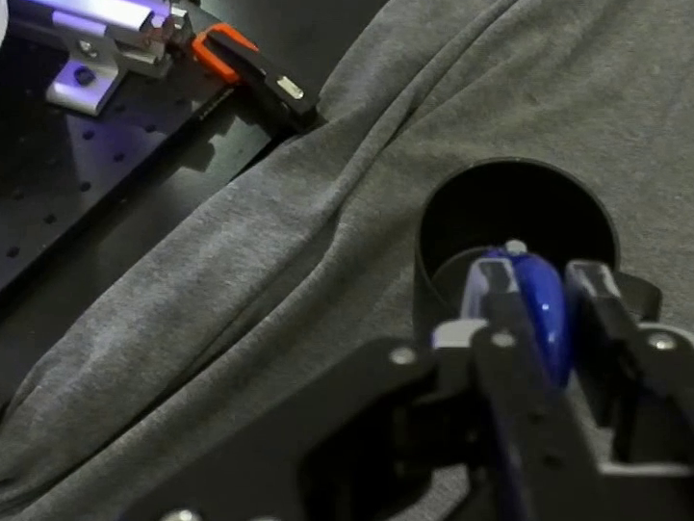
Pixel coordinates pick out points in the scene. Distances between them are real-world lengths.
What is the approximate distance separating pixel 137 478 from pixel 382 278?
155 mm

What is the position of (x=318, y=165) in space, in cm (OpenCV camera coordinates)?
(-1.6, -5.5, 40.6)

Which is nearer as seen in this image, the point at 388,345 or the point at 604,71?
the point at 388,345

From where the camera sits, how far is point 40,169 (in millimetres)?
426

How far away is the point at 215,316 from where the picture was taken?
1.187 feet

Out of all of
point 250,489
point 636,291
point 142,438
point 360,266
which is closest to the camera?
point 250,489

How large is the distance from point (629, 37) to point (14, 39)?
39.8cm

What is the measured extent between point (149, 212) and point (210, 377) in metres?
0.12

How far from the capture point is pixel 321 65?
1.523ft

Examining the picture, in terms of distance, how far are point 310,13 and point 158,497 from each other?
0.44 metres

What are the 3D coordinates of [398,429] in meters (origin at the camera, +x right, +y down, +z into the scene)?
(0.009, 0.027, 0.115)

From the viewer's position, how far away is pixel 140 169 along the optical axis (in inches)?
16.82

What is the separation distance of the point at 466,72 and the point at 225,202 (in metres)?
0.17

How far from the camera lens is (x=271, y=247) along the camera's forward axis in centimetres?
37.7

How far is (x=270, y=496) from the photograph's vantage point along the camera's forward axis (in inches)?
3.52

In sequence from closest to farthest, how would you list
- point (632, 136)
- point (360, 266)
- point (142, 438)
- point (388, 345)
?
1. point (388, 345)
2. point (142, 438)
3. point (360, 266)
4. point (632, 136)

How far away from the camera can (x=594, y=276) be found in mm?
154

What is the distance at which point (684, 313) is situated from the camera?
0.36 meters

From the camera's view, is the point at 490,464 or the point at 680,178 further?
the point at 680,178

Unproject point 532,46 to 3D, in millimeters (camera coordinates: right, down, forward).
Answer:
(119, -138, 440)

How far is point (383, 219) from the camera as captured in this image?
0.39m

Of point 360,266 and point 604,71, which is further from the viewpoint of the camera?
point 604,71

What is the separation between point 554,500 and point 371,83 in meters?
0.37
